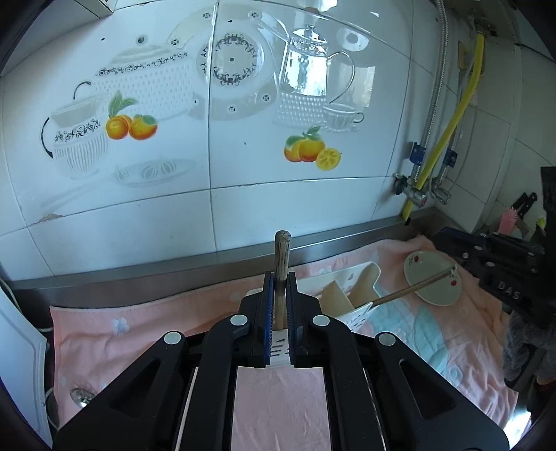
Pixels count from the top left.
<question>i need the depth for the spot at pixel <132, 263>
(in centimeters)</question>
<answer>Around 27 cm.</answer>
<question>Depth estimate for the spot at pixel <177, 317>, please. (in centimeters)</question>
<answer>Around 29 cm.</answer>
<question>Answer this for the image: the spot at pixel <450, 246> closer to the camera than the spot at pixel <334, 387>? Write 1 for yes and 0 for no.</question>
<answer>0</answer>
